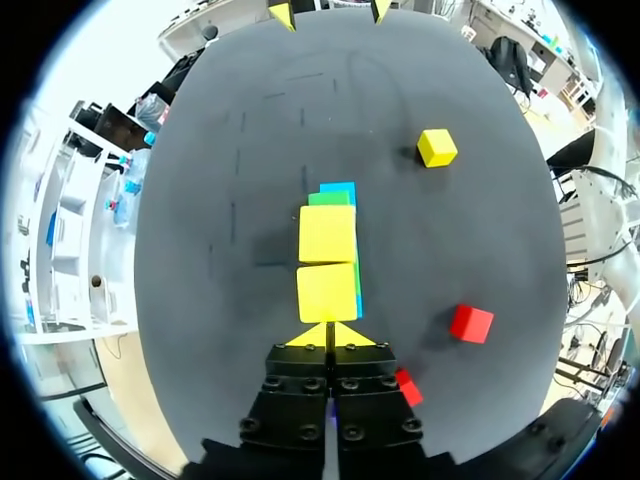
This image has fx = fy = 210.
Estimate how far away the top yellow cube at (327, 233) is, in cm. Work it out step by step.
Real size ≈ 3.0 cm
Edges: (327, 205), (327, 261)
Size in pixels = 261 − 205 = 56 px
Depth = focal length × real size ÷ size in pixels = 210 × 3.0 ÷ 56 = 11.2 cm
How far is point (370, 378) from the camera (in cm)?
6.8
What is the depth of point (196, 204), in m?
0.228
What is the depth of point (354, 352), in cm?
8.1
